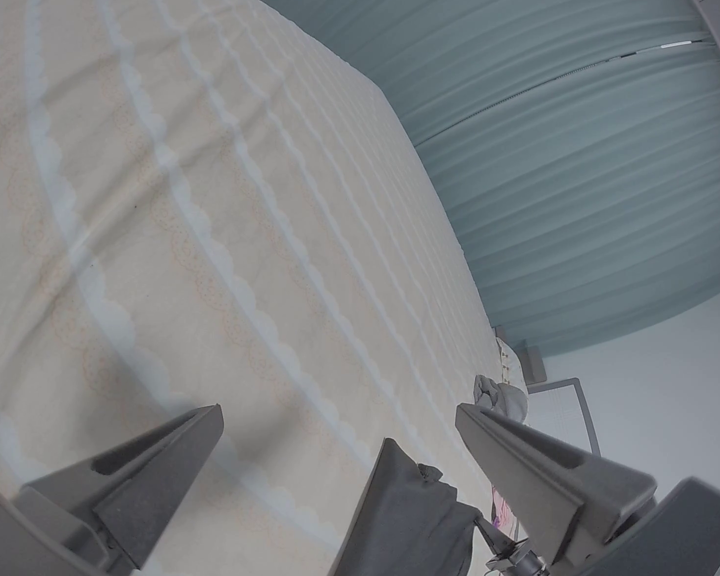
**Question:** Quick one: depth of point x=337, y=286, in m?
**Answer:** That's 0.25 meters.

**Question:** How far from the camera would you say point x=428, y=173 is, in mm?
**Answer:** I'd say 1396 millimeters.

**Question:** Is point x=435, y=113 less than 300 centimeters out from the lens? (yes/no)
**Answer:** Yes

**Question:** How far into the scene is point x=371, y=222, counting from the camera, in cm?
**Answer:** Looks like 37 centimeters.

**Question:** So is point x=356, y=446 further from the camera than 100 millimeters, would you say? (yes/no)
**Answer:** Yes

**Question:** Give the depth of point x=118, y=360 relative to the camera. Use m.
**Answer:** Point x=118, y=360 sits about 0.09 meters away.

